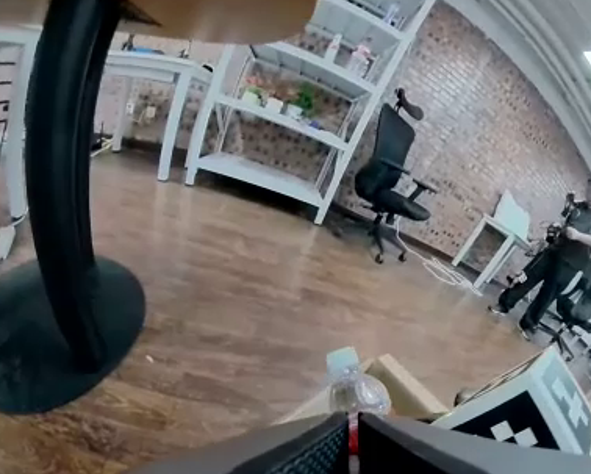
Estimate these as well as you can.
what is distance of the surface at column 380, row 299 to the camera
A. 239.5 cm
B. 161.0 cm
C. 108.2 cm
C

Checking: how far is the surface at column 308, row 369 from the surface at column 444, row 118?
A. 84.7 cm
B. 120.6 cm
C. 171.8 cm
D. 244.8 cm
D

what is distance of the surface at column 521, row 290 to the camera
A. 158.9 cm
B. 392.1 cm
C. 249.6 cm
A

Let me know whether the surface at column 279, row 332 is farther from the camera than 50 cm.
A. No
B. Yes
B

